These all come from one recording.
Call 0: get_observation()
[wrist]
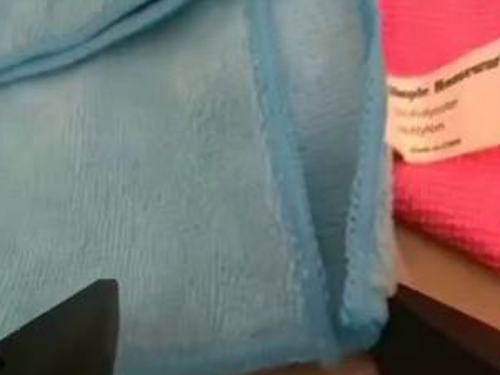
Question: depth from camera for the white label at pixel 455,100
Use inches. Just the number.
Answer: 4.5

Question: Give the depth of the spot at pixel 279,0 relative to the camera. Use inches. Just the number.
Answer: 5.3

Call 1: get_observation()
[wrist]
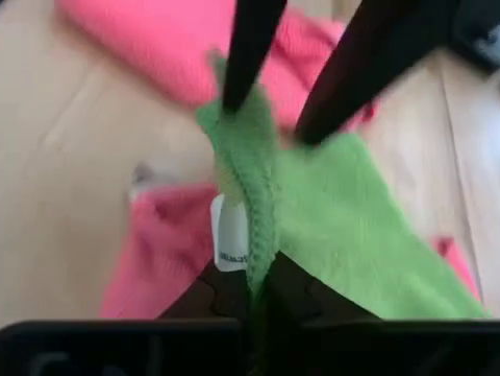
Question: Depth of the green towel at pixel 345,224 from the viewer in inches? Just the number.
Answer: 8.1

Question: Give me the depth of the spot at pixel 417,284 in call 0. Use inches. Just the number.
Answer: 4.4

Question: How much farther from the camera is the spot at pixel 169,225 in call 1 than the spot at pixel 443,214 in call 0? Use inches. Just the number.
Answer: 1.7

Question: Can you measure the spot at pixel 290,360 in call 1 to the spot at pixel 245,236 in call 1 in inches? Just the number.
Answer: 1.3

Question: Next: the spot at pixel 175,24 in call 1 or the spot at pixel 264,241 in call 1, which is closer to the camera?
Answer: spot at pixel 264,241 in call 1

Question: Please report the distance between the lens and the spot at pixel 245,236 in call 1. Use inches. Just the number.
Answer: 3.7

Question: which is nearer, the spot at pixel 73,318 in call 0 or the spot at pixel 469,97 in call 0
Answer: spot at pixel 73,318 in call 0

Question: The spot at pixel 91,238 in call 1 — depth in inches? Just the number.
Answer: 5.4

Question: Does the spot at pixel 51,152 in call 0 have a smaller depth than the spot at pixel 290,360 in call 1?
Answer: No

